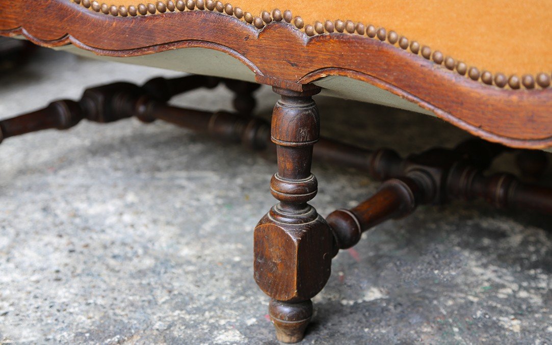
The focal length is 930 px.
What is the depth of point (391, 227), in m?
1.356
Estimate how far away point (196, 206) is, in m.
1.426
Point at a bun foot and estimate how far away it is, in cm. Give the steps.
Pixel: (290, 319)
Edge pixels: (290, 303), (290, 343)
Apparent size = 343 - 303 = 40 px
Physical size ≈ 4.6 cm
Depth = focal length × physical size / apparent size = 930 × 4.6 / 40 = 107.0 cm
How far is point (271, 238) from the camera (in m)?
1.059
